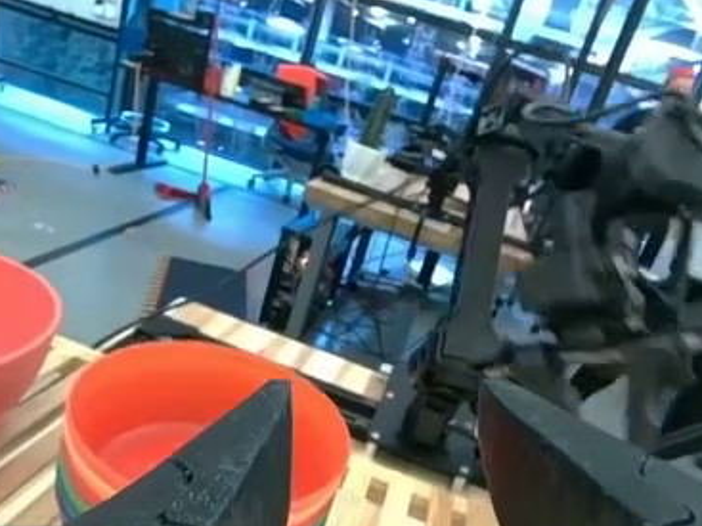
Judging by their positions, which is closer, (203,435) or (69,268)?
(203,435)

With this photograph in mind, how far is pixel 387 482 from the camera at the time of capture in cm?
39.9

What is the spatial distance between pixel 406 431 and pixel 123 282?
7.785ft

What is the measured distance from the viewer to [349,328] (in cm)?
275.8

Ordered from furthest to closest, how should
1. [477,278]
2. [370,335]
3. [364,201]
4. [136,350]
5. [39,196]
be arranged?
[39,196], [370,335], [364,201], [477,278], [136,350]

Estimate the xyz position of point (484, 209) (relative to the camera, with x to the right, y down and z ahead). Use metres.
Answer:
(0.140, -0.055, 0.657)

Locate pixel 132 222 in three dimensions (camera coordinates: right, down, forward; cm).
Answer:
(-127.7, -23.3, 359.9)

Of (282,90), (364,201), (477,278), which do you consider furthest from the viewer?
(282,90)

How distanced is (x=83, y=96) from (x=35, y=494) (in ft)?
16.881

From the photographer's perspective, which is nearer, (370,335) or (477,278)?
(477,278)

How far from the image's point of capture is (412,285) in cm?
342.9

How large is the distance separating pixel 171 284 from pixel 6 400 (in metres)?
2.736

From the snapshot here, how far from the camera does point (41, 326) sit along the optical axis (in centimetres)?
32.8

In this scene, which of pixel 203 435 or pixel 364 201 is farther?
pixel 364 201

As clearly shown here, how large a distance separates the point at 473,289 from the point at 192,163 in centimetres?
442.7

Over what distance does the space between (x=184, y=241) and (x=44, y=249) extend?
2.669ft

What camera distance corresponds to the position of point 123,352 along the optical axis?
0.272 metres

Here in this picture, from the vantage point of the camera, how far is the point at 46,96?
4882 mm

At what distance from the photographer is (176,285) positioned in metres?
2.927

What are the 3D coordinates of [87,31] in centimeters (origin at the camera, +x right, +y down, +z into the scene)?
(-200.6, -175.4, 471.9)

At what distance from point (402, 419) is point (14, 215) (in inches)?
119.51

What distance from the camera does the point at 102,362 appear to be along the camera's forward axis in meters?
0.260

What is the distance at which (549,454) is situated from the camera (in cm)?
7.7
